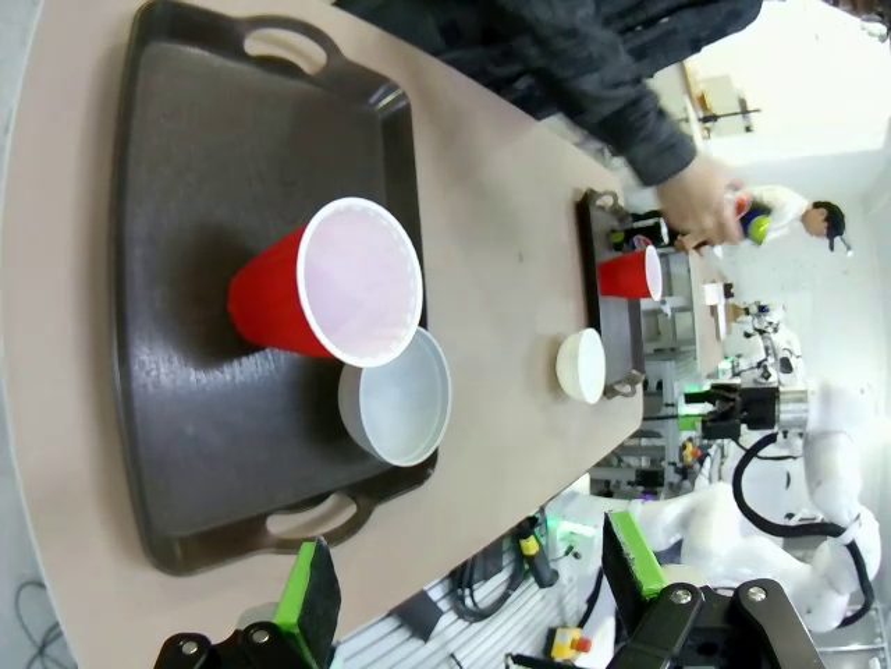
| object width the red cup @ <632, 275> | 8.3 cm |
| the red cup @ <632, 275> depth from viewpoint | 87.2 cm |
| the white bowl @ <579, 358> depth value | 74.4 cm |
